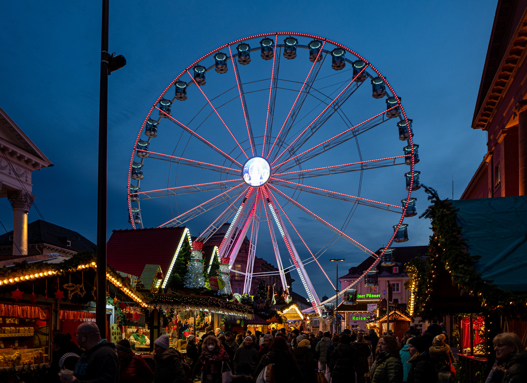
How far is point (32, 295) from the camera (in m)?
8.945
